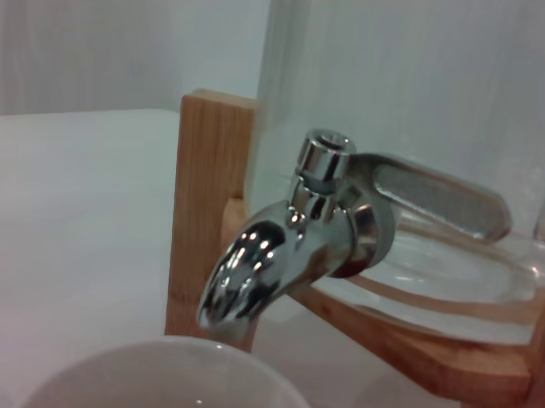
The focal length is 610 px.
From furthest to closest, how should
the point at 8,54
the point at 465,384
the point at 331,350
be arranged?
the point at 8,54, the point at 331,350, the point at 465,384

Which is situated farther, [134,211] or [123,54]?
[123,54]

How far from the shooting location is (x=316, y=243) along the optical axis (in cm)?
18.6

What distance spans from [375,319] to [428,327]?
0.062ft

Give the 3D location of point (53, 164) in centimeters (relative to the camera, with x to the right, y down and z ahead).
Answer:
(-19.9, -3.6, 55.5)

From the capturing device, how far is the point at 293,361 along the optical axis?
364mm

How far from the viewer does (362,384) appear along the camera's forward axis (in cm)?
35.5

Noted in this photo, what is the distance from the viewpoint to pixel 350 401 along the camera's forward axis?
0.34 metres

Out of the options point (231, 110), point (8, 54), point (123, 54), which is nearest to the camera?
point (231, 110)

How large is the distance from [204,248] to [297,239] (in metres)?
0.11

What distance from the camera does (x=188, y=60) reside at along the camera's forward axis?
631 millimetres

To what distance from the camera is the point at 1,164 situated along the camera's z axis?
53.5 centimetres

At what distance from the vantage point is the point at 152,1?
0.64 metres

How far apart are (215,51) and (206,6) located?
1.67 inches

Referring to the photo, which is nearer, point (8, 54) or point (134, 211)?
point (134, 211)

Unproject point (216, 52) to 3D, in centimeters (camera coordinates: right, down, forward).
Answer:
(-5.5, -15.1, 60.4)

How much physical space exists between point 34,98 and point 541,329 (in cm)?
80.5

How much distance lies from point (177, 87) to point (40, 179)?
19.7 centimetres

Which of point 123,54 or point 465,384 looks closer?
point 465,384

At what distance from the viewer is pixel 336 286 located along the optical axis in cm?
21.9

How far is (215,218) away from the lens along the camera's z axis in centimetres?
27.1

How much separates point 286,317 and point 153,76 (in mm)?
374

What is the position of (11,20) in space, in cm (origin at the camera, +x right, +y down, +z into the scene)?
(-35.8, -25.2, 83.9)
